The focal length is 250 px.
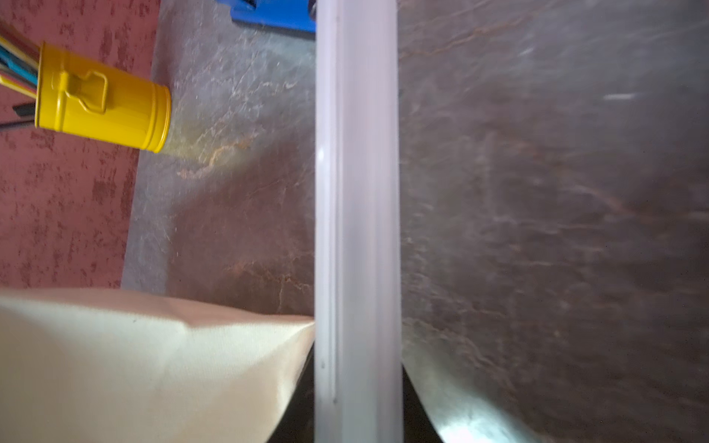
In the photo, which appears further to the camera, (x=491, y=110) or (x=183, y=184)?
(x=183, y=184)

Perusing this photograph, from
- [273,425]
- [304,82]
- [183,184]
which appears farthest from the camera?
[183,184]

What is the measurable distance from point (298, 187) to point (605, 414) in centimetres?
16.2

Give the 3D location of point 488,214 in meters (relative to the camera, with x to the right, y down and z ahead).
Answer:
(0.051, -0.002, 0.096)

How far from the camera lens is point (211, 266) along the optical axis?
241 millimetres

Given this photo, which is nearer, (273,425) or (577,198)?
(577,198)

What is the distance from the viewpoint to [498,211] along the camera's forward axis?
0.308 ft

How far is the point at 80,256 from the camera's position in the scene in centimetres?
46.0

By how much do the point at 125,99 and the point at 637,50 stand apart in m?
0.443

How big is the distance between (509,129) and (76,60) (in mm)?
432

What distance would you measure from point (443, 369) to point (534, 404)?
3.0 centimetres

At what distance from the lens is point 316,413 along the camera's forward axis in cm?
6.3

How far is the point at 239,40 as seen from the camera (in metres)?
0.229

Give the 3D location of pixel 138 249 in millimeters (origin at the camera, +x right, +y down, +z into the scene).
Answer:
(-361, 43, 412)

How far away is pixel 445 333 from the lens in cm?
10.5

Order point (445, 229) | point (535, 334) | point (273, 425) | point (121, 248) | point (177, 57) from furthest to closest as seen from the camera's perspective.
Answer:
point (121, 248) > point (177, 57) > point (273, 425) > point (445, 229) > point (535, 334)

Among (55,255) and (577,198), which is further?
(55,255)

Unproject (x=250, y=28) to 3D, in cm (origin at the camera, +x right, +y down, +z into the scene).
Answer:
(-9.2, -16.0, 21.8)

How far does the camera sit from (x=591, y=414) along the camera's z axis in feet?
0.252

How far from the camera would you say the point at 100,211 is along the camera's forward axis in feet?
1.518

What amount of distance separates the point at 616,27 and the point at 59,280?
73.5cm

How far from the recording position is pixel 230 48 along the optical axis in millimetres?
241

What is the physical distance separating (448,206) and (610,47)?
0.214 feet
